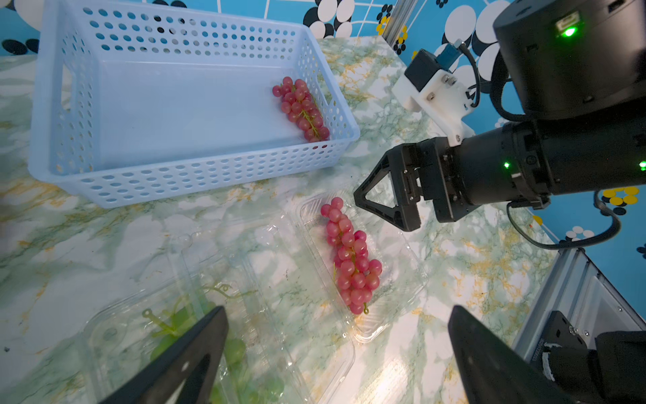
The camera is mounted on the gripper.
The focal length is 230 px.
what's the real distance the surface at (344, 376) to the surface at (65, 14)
Estimated: 53.4 centimetres.

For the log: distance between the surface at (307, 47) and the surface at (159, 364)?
Approximately 46.7 centimetres.

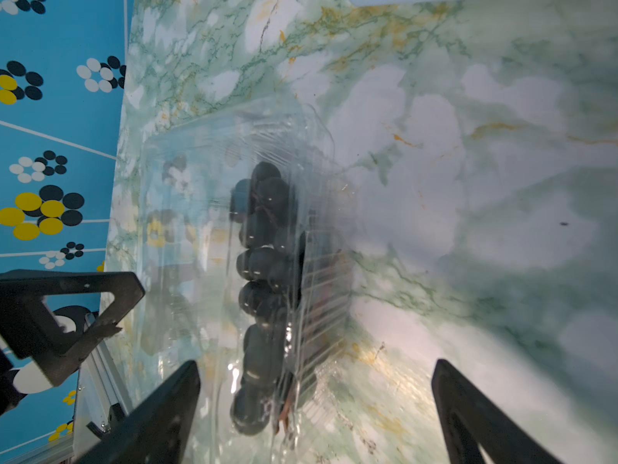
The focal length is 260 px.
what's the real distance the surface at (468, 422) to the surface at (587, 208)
Estimated: 8.4 centimetres.

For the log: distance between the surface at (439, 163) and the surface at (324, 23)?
Approximately 11.5 centimetres.

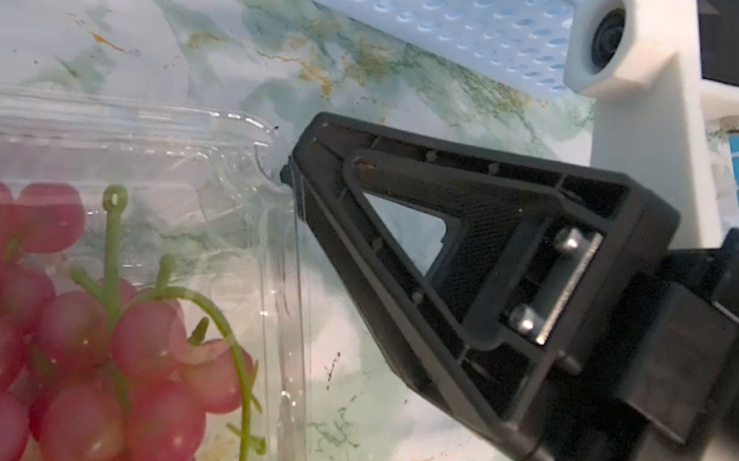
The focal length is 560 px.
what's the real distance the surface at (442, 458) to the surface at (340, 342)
Estimated: 8.3 centimetres.

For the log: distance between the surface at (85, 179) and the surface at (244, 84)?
Approximately 7.6 centimetres.

